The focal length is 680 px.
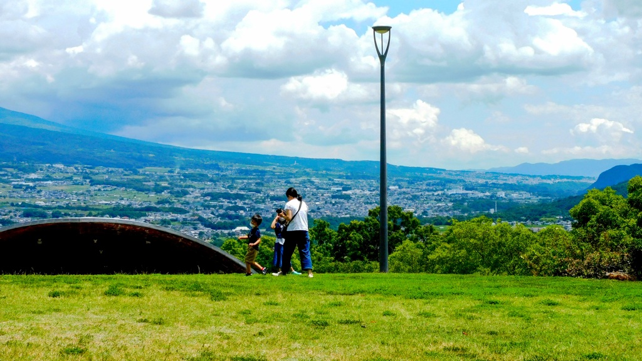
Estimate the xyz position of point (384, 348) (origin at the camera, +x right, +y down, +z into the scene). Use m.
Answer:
(0.79, 2.11, 8.59)

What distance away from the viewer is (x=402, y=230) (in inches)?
2822

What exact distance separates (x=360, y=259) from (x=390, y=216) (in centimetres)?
553

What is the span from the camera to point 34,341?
27.2 ft

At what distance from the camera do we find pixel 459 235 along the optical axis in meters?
49.2

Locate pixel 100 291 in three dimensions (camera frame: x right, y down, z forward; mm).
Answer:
(-4068, 2048, 12617)

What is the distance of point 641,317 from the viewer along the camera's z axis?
11289 mm

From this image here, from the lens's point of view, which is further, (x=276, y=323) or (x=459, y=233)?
(x=459, y=233)

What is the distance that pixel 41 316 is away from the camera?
10.0 meters

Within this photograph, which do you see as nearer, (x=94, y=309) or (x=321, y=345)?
(x=321, y=345)

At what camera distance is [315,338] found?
30.1 feet

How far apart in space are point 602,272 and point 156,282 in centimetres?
1193

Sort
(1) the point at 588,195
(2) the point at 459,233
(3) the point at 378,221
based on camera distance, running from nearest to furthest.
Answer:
(1) the point at 588,195 < (2) the point at 459,233 < (3) the point at 378,221

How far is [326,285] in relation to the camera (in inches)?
595

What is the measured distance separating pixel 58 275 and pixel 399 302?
301 inches

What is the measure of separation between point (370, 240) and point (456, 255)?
74.2 ft

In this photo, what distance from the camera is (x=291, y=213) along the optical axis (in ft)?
54.5

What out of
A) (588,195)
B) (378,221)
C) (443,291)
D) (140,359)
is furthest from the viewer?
(378,221)

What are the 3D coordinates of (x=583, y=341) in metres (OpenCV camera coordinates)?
(3.52, 2.15, 9.16)

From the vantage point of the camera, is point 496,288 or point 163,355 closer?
point 163,355

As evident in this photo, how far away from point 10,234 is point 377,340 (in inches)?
475

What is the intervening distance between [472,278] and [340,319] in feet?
26.4

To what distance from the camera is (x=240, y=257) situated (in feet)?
225
